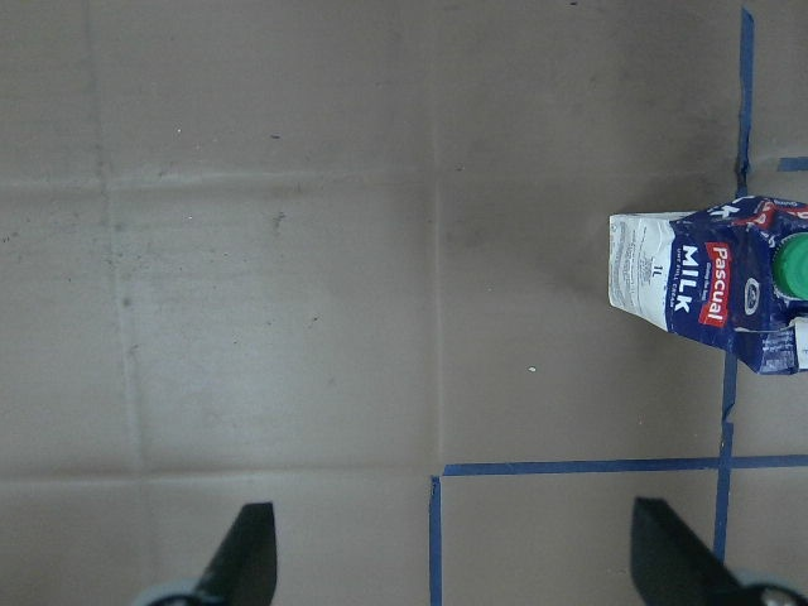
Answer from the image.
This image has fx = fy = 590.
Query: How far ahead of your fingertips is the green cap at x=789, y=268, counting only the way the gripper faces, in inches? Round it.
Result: 4 in
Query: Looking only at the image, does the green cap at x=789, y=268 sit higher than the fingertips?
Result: yes
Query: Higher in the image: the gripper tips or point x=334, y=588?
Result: the gripper tips
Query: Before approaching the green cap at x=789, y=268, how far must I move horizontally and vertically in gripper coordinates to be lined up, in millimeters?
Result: right by 160 mm, then up by 63 mm
